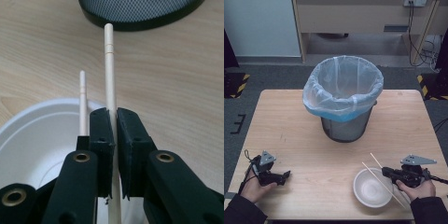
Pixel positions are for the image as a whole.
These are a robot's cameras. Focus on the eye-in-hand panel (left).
Operator: I'd like the distance from the camera to the bowl @ [19, 154].
Robot: 0.164 m.
Operator: I'd like the distance from the camera to the spot at [75, 123].
Robot: 0.168 m.
Operator: I'd like the distance from the camera to the spot at [192, 131].
Robot: 0.180 m.
